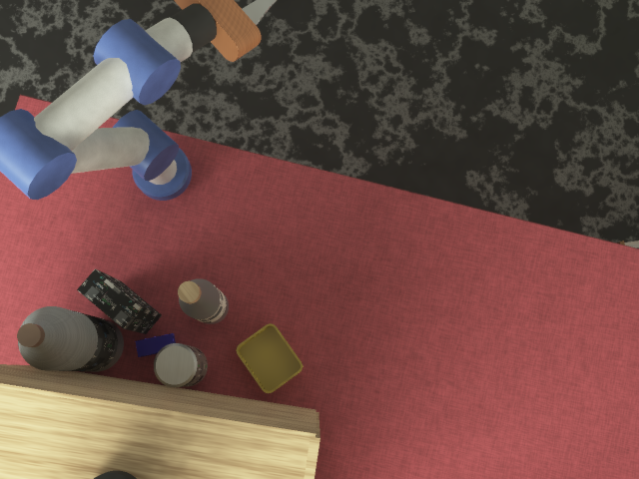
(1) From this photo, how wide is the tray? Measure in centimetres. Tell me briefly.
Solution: About 8 centimeters, judging by the image.
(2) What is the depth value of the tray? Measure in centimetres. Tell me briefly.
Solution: 128 centimeters.
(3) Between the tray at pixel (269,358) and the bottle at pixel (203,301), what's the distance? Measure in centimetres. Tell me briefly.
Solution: Somewhere around 21 centimeters.
